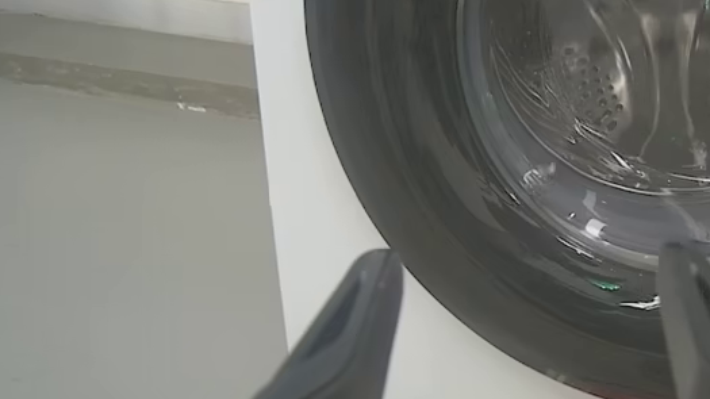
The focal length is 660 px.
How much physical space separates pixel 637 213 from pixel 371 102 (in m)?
0.221

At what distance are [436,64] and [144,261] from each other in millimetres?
619

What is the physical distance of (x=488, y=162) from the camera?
0.485 m

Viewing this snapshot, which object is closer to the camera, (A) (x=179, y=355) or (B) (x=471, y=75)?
(B) (x=471, y=75)

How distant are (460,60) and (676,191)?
0.640 ft

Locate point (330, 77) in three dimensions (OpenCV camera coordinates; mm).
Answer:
(-14, -81, 457)

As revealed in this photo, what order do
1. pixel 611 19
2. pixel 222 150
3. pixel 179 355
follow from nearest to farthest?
pixel 611 19 < pixel 179 355 < pixel 222 150

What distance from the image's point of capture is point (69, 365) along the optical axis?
0.790 meters

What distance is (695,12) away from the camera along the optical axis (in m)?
0.411

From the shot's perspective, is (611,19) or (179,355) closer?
(611,19)

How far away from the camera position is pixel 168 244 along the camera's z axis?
0.982m

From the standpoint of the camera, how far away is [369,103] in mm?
456

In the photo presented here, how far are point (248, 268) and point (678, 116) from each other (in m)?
0.631

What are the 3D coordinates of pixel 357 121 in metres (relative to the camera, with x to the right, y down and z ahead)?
(0.004, -0.054, 0.465)

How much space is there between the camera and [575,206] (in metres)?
0.496

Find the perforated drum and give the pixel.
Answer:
(664, 80)

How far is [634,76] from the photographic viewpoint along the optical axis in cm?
44.6

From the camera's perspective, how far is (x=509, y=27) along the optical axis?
17.96 inches
